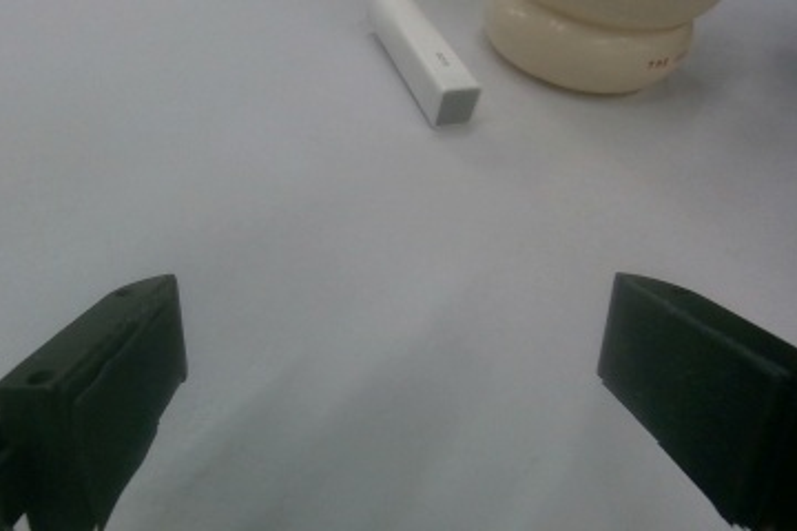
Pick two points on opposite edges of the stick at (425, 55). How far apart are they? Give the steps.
Actual size ≈ 2.5 cm
Edge pixels: (398, 74), (446, 42)
Size in pixels = sqrt((446 - 398)^2 + (74 - 42)^2) = 58 px
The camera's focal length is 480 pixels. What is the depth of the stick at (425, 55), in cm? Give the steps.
Depth = focal length * actual size / size in pixels = 480 * 2.5 / 58 = 20.7 cm
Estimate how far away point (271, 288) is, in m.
0.151
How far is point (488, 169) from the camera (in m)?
0.196
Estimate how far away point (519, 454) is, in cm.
12.5
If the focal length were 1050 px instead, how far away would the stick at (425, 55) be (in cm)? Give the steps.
Depth = focal length * actual size / size in pixels = 1050 * 2.5 / 58 = 45.3 cm
